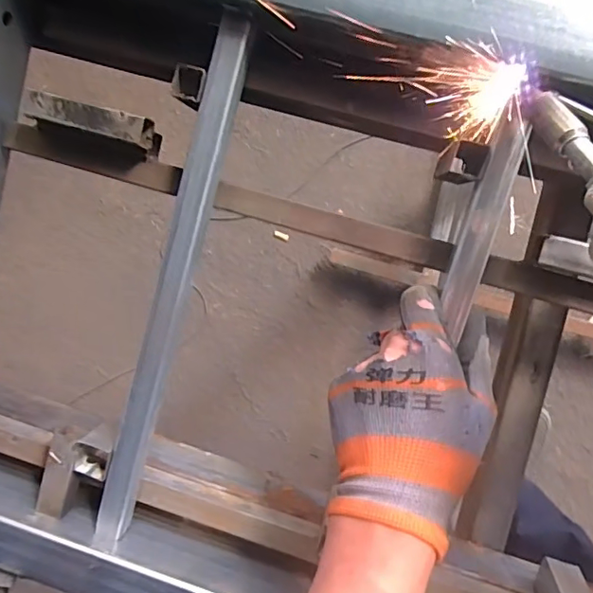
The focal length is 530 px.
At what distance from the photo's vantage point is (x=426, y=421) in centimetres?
29.5

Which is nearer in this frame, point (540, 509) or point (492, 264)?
point (492, 264)

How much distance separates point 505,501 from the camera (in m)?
0.428

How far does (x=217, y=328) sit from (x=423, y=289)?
0.956m

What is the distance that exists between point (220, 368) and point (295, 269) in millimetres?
295

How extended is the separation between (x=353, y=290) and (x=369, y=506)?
0.925 meters

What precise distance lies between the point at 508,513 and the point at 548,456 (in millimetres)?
827

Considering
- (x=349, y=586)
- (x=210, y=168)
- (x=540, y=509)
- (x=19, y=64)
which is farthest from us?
(x=540, y=509)

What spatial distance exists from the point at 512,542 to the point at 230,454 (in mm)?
631

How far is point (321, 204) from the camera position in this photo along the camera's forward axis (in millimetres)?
1204

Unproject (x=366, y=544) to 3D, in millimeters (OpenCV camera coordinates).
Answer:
(38, 133, 285)

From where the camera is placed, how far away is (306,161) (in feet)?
3.842

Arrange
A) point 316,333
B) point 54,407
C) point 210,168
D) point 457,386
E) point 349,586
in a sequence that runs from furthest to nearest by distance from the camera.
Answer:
point 316,333 > point 54,407 > point 210,168 > point 457,386 > point 349,586

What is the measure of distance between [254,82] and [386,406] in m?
0.227

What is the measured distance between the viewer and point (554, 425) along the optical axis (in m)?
1.143

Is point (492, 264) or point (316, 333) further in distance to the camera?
point (316, 333)

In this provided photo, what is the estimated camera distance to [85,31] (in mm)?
379

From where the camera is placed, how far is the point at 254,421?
1.224m

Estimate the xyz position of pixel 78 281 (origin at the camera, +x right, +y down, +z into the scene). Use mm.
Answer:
(-563, -38, 1364)

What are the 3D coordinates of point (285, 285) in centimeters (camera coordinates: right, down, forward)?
(-2.5, -2.5, 120.2)

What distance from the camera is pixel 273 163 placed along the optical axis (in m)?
1.194

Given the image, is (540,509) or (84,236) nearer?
(540,509)

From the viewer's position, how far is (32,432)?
0.414m
